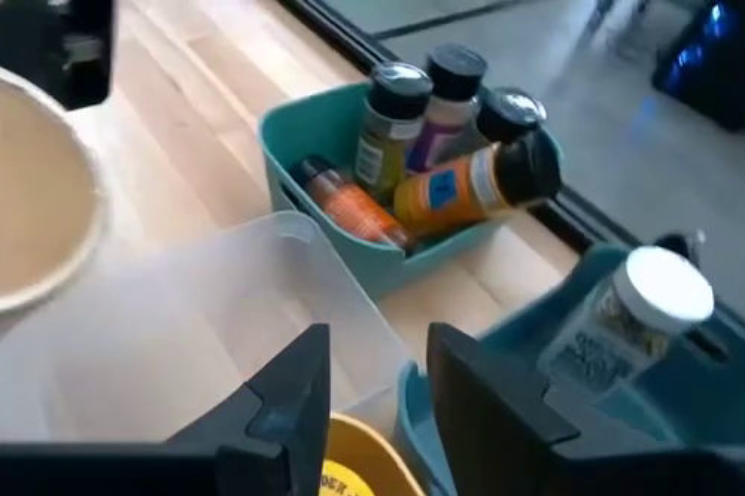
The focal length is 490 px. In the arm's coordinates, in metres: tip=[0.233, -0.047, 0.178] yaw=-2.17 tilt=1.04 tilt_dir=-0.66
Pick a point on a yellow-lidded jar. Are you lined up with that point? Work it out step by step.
Yellow-lidded jar: at (356, 484)
Going straight down, the gripper lands at: (336, 462)
Offset right in the image ≈ 0.007 m
Offset up in the image ≈ -0.007 m
Image right, in the arm's axes = (cos(yaw), sin(yaw)) = (cos(-2.17), sin(-2.17)) = (-0.564, -0.826)
Image up, in the arm's axes = (-sin(yaw), cos(yaw)) = (0.826, -0.564)
Move = offset right × image right + offset up × image up = 0.007 × (-0.564, -0.826) + (-0.007) × (0.826, -0.564) = (-0.010, -0.002) m
Target = tip + move = (0.233, -0.047) + (-0.010, -0.002) = (0.223, -0.049) m
Length of the move = √((-0.010)² + (-0.002)²) = 0.010 m
Lined up (within 0.02 m)? 0.010 < 0.02, so yes
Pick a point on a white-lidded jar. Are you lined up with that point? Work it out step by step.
White-lidded jar: at (632, 322)
Going straight down, the gripper lands at: (336, 462)
Offset right in the image ≈ 0.160 m
Offset up in the image ≈ 0.084 m
Image right, in the arm's axes = (cos(yaw), sin(yaw)) = (cos(-2.17), sin(-2.17)) = (-0.564, -0.826)
Image up, in the arm's axes = (-sin(yaw), cos(yaw)) = (0.826, -0.564)
Move = offset right × image right + offset up × image up = 0.160 × (-0.564, -0.826) + 0.084 × (0.826, -0.564) = (-0.021, -0.180) m
Target = tip + move = (0.233, -0.047) + (-0.021, -0.180) = (0.212, -0.227) m
Length of the move = √((-0.021)² + (-0.180)²) = 0.181 m
Lined up (within 0.02 m)? 0.181 ≥ 0.02, so no
